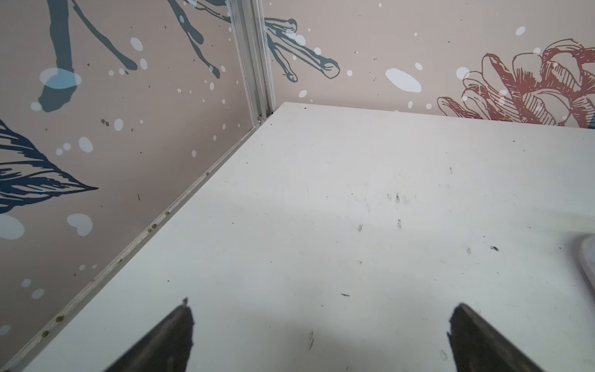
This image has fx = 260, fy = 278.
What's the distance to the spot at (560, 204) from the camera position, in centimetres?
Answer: 25
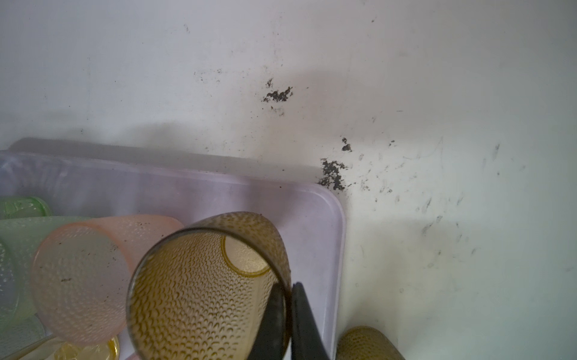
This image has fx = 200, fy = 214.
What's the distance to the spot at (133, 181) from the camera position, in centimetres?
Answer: 21
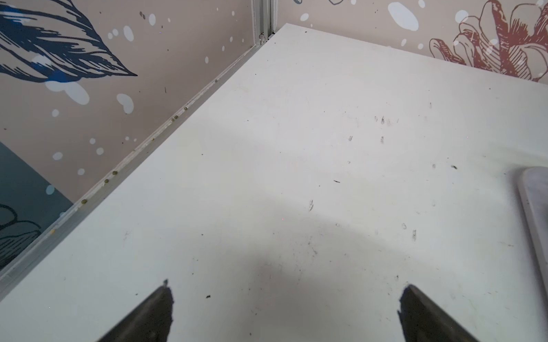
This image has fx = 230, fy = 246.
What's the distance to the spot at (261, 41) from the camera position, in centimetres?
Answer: 52
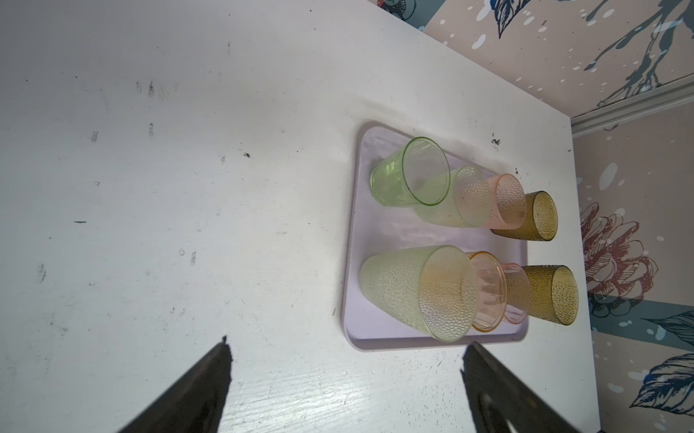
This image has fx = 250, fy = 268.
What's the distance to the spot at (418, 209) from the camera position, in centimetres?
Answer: 36
